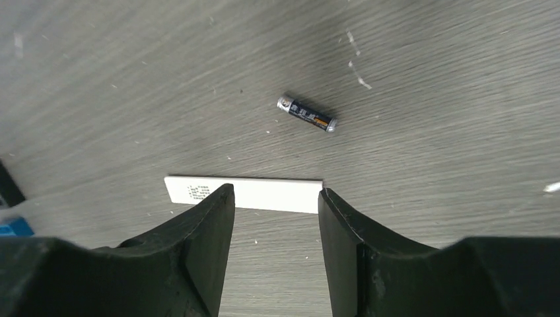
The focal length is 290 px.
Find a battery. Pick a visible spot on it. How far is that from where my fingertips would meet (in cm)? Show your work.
Where the fingertips would meet: pixel (275, 191), depth ≈ 14.9 cm
Battery: pixel (288, 104), depth ≈ 19.4 cm
Forward = object depth − fingertip depth = 19.4 − 14.9 = 4.5 cm
Right of the fingertips ≈ 0.8 cm
Down from the fingertips ≈ -5.4 cm
Total distance = √(forward² + right² + down²) = √(4.5² + 0.8² + (-5.4)²) = 7.1 cm
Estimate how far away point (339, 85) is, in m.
0.185
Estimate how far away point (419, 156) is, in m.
0.186
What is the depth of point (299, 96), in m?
0.197
